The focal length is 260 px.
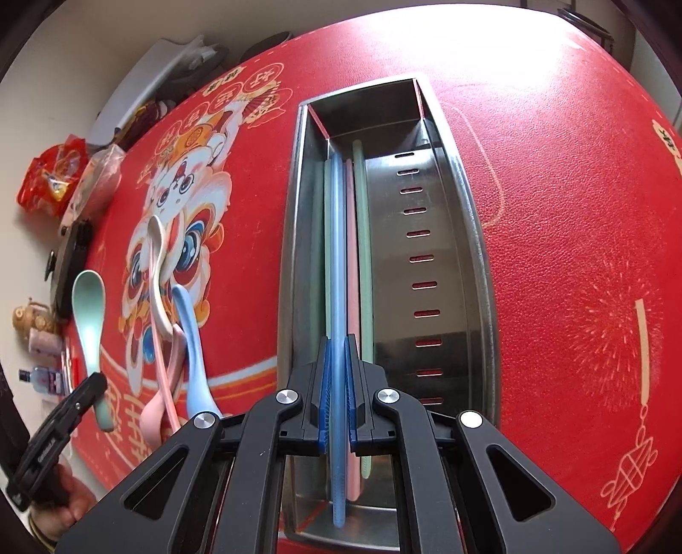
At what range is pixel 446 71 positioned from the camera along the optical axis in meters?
0.18

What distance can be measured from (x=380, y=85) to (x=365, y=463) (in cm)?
24.2

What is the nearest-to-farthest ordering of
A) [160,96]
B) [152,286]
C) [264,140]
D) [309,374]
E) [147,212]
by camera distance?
[309,374]
[152,286]
[264,140]
[147,212]
[160,96]

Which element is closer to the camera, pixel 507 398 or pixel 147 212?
pixel 507 398

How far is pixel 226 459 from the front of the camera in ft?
0.20

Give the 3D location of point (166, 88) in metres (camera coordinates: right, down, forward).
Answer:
(-0.619, -0.715, 0.609)

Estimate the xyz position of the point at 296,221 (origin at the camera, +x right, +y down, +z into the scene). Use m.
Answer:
(-0.021, -0.032, 0.134)

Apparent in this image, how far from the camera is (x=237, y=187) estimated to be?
0.22 metres

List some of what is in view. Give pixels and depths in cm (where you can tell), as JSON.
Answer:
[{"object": "thin blue utensil", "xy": [338, 256], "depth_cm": 15.2}, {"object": "long metal tray", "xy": [464, 239]}]

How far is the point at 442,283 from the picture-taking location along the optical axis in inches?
5.37

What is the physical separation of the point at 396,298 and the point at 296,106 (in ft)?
0.74

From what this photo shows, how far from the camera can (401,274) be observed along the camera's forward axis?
0.15 m

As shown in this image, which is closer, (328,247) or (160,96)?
(328,247)

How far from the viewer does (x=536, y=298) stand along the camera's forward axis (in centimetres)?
11.4

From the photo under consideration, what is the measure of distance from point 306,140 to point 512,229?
5.56 inches

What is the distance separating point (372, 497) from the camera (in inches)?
4.50

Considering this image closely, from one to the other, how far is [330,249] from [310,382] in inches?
3.40

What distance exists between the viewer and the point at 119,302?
26.7 centimetres
